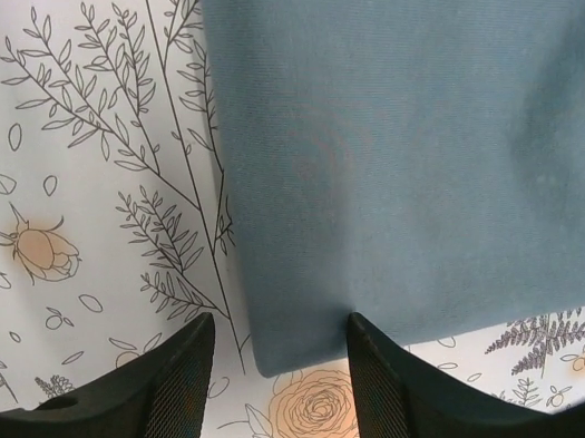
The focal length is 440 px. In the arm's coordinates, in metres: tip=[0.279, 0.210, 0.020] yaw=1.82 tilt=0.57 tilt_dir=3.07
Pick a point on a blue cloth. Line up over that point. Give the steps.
Blue cloth: at (432, 149)
Going straight down, the gripper lands at: (278, 320)
Error right in the picture ≈ 0.049 m
Error up in the picture ≈ 0.057 m
Picture right, in the arm's axes = (cos(yaw), sin(yaw)) = (cos(1.82), sin(1.82)) = (-0.247, 0.969)
Picture up, in the arm's axes = (-sin(yaw), cos(yaw)) = (-0.969, -0.247)
Move = error right × picture right + error up × picture up = 0.049 × (-0.247, 0.969) + 0.057 × (-0.969, -0.247) = (-0.067, 0.033) m
New position = tip + move = (0.279, 0.210) + (-0.067, 0.033) = (0.212, 0.243) m
Distance to move = √((-0.067)² + 0.033²) = 0.075 m
Already lined up (within 0.02 m)? 0.075 ≥ 0.02, so no
